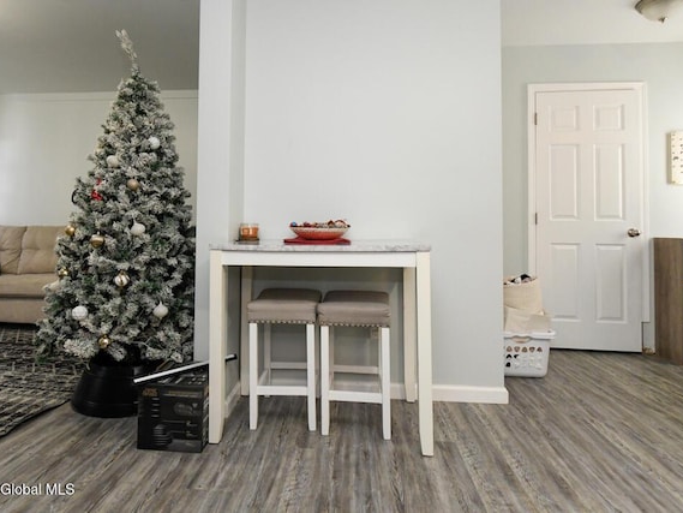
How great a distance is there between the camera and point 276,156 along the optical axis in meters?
2.09

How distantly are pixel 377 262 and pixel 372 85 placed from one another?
1143mm

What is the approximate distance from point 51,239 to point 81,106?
5.52ft

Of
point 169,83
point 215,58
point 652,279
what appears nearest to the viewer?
point 215,58

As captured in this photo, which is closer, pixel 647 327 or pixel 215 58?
pixel 215 58

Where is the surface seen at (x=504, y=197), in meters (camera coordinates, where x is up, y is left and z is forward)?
(0.50, -1.37, 3.06)

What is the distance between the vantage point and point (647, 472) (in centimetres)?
137

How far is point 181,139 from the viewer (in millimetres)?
4227

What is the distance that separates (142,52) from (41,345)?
9.06 feet

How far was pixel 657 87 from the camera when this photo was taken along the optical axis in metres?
3.00

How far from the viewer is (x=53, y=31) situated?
2955mm

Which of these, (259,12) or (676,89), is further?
(676,89)

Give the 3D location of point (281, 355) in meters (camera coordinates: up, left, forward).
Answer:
(-0.58, 0.35, 2.10)

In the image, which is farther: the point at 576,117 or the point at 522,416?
the point at 576,117

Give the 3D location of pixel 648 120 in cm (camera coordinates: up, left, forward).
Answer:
(111, -251, 299)

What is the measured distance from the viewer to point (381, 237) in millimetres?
2064

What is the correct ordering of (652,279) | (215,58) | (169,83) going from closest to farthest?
(215,58) → (652,279) → (169,83)

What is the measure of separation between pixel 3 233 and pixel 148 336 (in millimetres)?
3255

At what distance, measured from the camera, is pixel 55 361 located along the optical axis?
8.02ft

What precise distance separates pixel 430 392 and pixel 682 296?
244cm

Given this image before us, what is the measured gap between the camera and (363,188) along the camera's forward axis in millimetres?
2064

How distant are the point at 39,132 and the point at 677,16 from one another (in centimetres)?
629

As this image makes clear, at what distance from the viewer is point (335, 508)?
1145mm
